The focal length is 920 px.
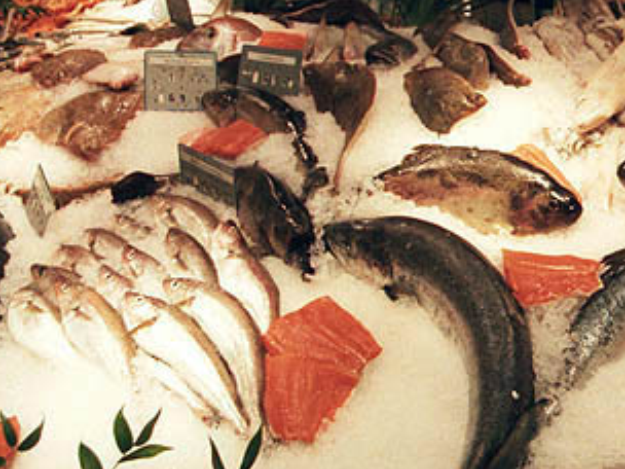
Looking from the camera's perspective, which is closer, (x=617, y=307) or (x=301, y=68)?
(x=617, y=307)

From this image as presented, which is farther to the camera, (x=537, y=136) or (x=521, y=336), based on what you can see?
(x=537, y=136)

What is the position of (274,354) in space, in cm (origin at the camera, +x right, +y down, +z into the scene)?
(-6, 22, 174)

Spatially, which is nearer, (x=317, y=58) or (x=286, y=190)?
(x=286, y=190)

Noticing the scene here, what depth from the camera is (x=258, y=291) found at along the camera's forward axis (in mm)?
1880

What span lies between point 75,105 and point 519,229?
4.46ft

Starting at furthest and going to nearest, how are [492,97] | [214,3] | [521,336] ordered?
[214,3] > [492,97] > [521,336]

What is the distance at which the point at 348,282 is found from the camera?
6.33 feet

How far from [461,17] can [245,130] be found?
0.89 meters

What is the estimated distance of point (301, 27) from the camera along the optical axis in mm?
3102

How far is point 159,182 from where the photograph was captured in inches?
92.0

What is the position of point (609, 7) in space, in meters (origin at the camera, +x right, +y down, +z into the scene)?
(0.90, -0.69, 2.70)

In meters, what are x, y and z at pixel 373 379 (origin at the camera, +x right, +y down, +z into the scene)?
(0.12, 0.27, 1.72)

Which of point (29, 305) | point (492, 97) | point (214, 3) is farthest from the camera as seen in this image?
point (214, 3)

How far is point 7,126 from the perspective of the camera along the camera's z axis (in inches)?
107

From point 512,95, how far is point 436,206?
537 mm

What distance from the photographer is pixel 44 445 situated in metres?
1.73

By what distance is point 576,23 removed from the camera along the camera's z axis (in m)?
2.61

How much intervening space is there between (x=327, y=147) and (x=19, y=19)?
6.06 feet

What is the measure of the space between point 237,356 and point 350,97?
899 mm

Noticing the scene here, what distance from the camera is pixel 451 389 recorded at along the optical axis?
1.66 metres

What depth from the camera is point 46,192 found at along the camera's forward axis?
2256mm

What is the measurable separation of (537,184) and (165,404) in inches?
34.0
